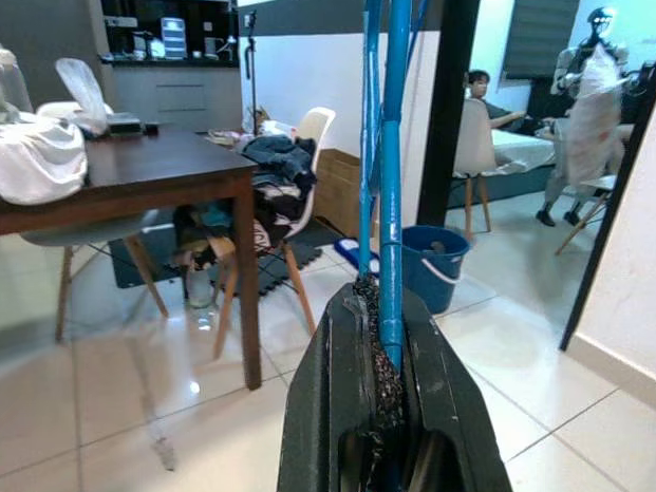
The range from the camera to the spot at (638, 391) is 127.4 centimeters.
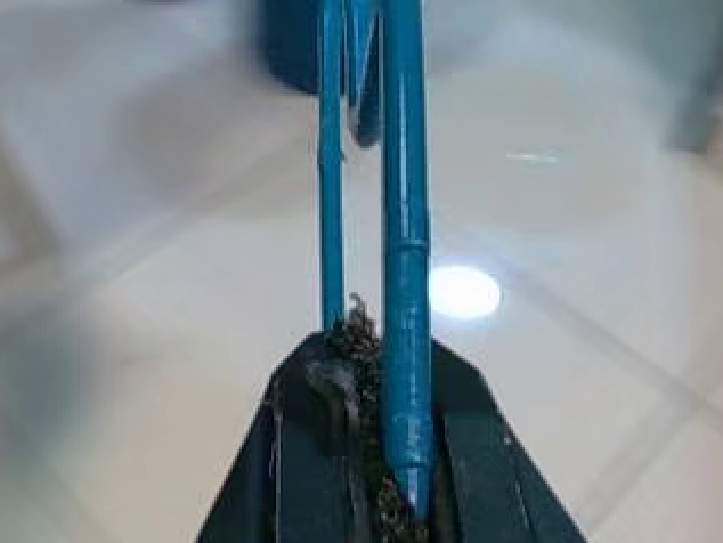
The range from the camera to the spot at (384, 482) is 7.8 centimeters.
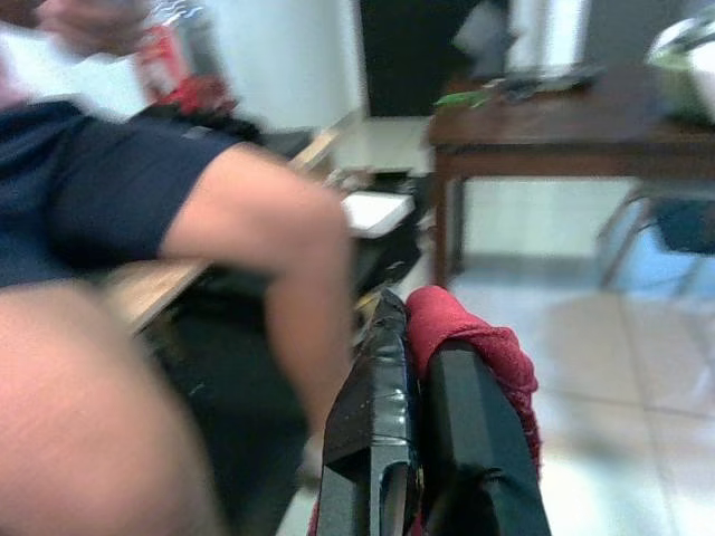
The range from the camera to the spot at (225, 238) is 48.8 centimeters.
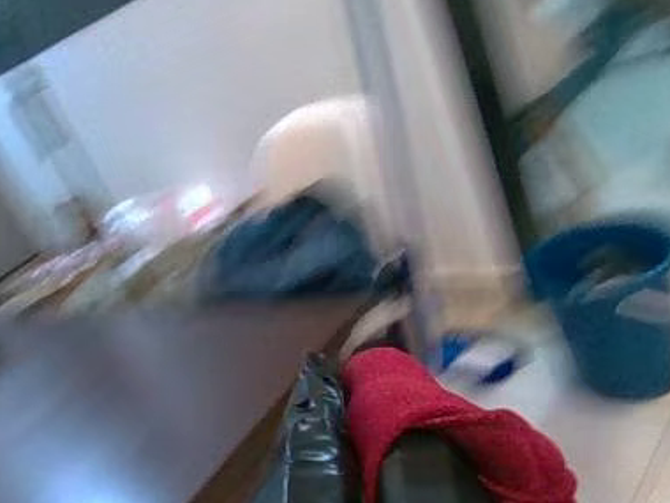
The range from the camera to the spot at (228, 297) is 85.8 centimeters.
